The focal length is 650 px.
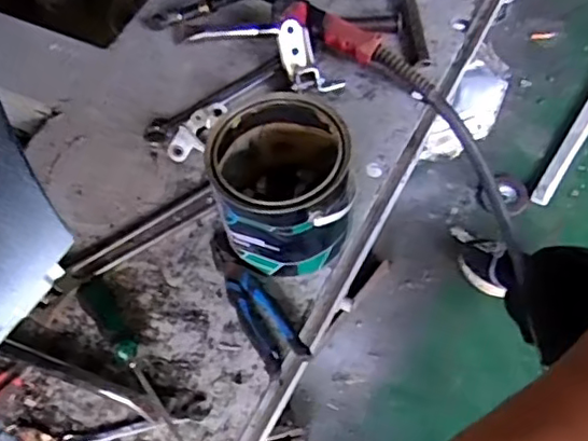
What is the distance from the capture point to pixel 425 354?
1280mm

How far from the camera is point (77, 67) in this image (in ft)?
3.379

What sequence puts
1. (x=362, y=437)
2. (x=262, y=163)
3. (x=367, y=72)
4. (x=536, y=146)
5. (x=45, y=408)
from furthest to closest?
(x=536, y=146) → (x=362, y=437) → (x=367, y=72) → (x=262, y=163) → (x=45, y=408)

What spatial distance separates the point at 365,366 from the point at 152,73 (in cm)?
67.9

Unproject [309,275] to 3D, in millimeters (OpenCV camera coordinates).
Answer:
(19, 68, 795)

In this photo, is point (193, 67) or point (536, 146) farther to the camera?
point (536, 146)

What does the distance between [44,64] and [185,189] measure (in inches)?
13.95

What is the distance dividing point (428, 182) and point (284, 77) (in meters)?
0.642

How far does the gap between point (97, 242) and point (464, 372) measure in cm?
77.6

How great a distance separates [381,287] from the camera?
4.344 ft

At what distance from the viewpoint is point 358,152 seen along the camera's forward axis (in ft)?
2.856

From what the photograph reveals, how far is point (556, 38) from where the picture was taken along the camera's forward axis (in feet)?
5.229

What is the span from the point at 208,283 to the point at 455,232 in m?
0.754

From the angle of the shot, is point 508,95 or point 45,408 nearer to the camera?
point 45,408

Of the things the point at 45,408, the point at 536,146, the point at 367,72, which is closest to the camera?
the point at 45,408

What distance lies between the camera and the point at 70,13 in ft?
5.610

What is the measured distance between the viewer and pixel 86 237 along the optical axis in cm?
85.3

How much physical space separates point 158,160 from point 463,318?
2.353 ft

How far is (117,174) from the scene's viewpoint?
90.2 cm

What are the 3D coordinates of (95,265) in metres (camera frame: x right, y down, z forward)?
(-0.250, 0.057, 0.804)

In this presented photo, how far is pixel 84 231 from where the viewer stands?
33.84 inches

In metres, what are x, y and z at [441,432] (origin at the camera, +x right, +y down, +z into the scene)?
(0.282, 0.407, 1.225)
